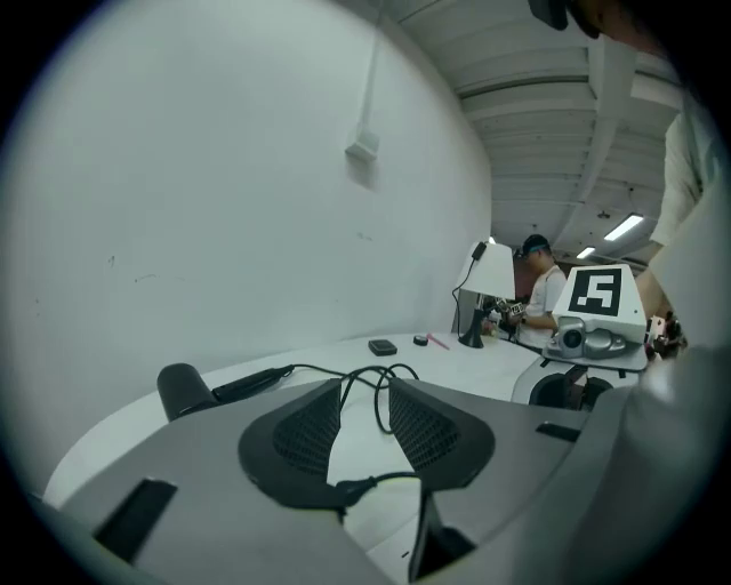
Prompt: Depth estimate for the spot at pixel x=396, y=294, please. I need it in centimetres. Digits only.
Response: 64.3

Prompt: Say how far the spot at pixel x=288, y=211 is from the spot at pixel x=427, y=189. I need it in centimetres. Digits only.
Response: 62.6

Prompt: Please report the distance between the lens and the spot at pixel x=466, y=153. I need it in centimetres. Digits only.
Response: 95.7

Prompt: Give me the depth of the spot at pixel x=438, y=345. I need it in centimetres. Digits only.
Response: 54.8

